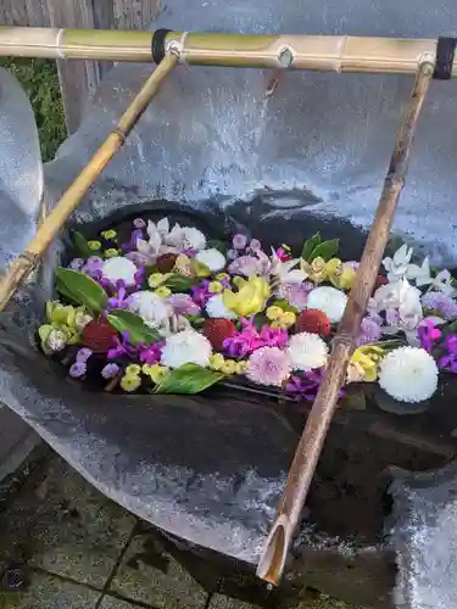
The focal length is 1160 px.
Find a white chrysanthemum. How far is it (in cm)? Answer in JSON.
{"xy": [408, 374], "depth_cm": 165.7}
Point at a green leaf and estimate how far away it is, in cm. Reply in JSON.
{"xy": [188, 380], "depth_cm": 164.5}
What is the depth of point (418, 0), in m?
1.958
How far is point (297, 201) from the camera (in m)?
2.070
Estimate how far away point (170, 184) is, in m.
2.038
